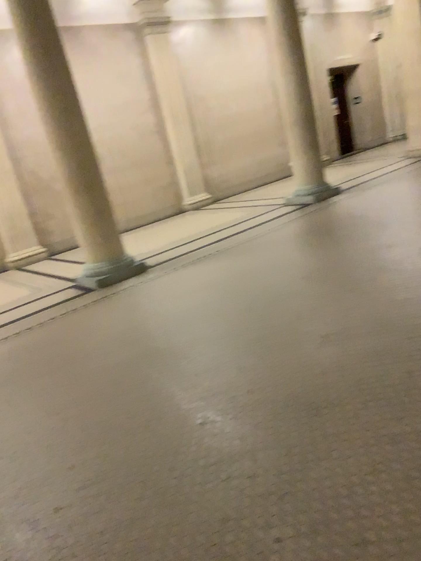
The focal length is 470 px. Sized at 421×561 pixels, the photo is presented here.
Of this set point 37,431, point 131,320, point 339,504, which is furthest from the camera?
point 131,320

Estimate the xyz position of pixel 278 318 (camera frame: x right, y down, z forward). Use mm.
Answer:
(534, 336, 3613)

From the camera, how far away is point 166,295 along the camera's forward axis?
4832mm

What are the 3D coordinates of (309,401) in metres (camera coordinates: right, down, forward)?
(0.52, 0.67, 2.45)

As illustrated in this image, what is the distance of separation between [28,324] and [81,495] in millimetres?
3101

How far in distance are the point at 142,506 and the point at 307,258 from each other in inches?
132

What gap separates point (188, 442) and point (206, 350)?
3.50 feet

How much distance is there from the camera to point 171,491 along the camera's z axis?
2047 millimetres

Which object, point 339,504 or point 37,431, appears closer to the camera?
point 339,504

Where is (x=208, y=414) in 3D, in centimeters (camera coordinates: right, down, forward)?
(-1, 76, 255)

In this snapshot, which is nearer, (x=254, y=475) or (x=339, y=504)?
(x=339, y=504)

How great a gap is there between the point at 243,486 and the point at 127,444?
742 millimetres

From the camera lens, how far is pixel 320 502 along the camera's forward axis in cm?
180

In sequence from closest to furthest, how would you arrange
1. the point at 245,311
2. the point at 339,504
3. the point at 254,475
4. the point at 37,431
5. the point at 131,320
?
the point at 339,504, the point at 254,475, the point at 37,431, the point at 245,311, the point at 131,320

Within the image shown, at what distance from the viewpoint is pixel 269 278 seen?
14.9ft

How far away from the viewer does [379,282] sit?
149 inches

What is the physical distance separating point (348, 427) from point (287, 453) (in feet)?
1.05

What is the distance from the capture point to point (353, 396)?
2398 mm

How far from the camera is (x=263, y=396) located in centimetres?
260

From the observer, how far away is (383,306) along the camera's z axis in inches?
132

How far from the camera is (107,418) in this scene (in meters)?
2.75

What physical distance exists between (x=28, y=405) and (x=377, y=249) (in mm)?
3395

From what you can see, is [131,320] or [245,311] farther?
[131,320]
